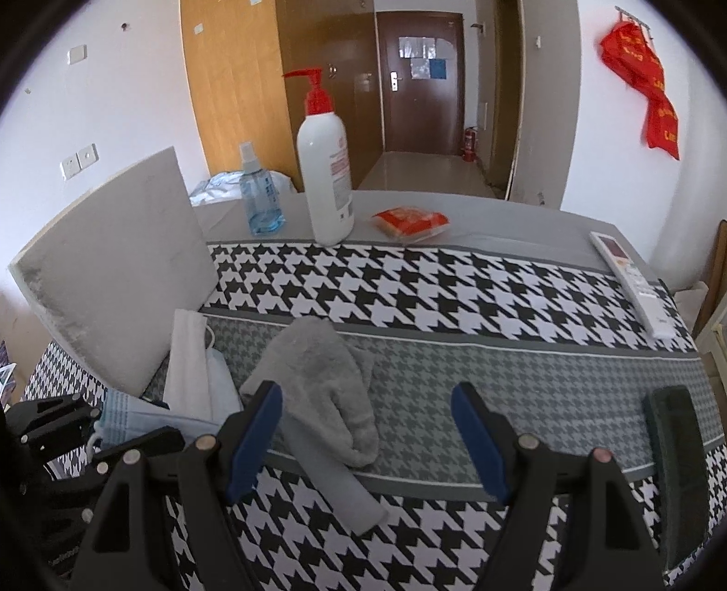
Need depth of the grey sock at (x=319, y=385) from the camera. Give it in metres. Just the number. 0.149
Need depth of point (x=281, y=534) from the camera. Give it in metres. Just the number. 0.111
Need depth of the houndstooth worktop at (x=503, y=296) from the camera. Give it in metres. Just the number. 0.238
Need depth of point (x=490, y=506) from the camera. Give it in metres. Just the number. 0.114
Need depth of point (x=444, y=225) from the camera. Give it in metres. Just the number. 0.303
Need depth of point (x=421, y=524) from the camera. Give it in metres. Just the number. 0.113
